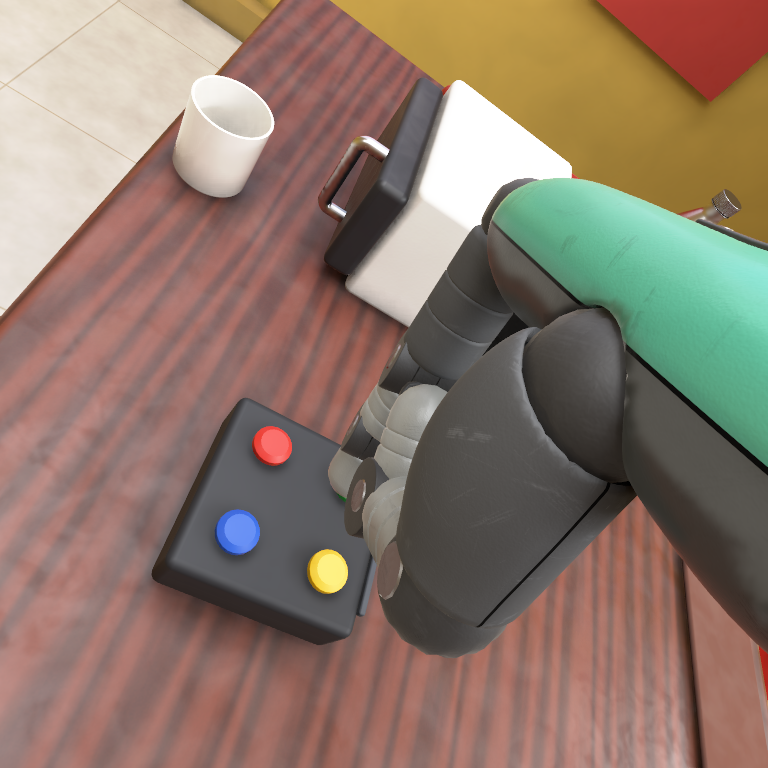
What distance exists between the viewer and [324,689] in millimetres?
498

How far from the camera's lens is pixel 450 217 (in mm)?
606

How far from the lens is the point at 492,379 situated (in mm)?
102

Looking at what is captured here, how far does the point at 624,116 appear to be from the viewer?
2131mm

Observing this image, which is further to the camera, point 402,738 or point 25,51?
point 25,51

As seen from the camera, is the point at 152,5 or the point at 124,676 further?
the point at 152,5

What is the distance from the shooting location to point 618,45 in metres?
1.962

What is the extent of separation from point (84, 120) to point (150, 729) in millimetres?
1677

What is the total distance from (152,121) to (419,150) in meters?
1.409

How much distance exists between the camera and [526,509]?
9.9 centimetres

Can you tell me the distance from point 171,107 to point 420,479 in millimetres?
2021

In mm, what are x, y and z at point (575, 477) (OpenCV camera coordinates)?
(31, 15, 95)

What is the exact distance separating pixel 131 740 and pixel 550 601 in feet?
1.459

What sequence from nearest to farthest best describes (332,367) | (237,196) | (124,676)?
(124,676) < (332,367) < (237,196)

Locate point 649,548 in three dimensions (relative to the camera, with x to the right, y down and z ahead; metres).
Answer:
(0.360, 0.223, 0.798)

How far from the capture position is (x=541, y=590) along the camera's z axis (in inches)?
4.50

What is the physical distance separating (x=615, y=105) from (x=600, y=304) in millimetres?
2374

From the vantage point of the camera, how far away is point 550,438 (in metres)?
0.095

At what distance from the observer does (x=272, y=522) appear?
1.566ft

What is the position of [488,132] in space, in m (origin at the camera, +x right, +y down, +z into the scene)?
(0.127, -0.306, 0.716)

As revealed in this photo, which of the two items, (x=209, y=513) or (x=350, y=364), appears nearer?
(x=209, y=513)

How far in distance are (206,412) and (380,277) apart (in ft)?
0.851

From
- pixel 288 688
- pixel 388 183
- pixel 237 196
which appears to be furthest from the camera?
pixel 237 196
